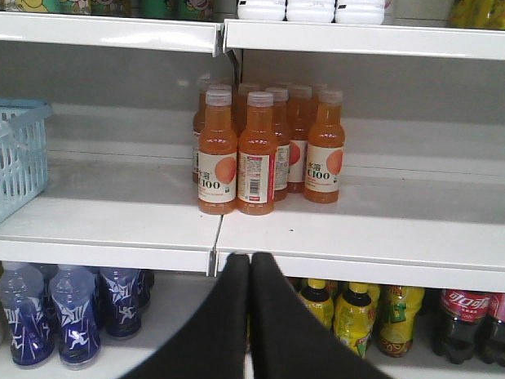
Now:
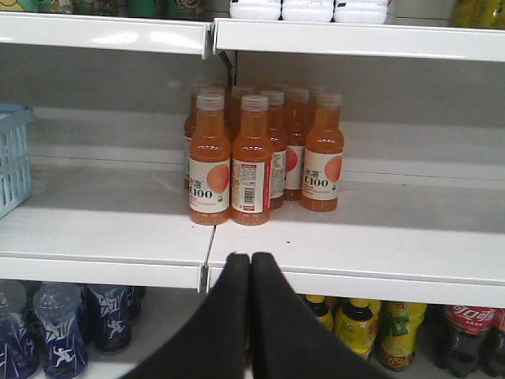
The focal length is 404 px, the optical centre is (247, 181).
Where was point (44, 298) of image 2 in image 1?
[60, 283]
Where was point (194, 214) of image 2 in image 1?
[202, 204]
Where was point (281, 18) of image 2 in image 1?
[285, 19]
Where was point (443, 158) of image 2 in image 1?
[441, 154]
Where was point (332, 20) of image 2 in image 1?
[333, 21]
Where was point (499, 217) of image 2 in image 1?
[494, 209]
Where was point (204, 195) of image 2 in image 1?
[212, 186]
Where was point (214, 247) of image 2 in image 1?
[222, 234]
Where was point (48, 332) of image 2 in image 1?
[64, 315]
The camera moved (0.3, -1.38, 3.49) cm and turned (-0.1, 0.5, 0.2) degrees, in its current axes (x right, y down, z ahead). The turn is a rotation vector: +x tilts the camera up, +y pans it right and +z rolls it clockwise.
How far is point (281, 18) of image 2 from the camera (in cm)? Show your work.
In image 1: (285, 19)
Lens distortion: small
Corrected for the turn = (285, 19) rotated by (0.1, -0.5, -0.2) degrees = (281, 18)
Shift in x = 281 - 281 = 0 px, too small to triangulate
Estimated depth ~ 51.4 cm
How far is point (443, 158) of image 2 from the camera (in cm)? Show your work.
In image 1: (441, 154)
Lens distortion: small
Corrected for the turn = (441, 154) rotated by (0.1, -0.5, -0.2) degrees = (437, 153)
Shift in x = 437 - 443 = -6 px, too small to triangulate
Estimated depth ~ 82.0 cm
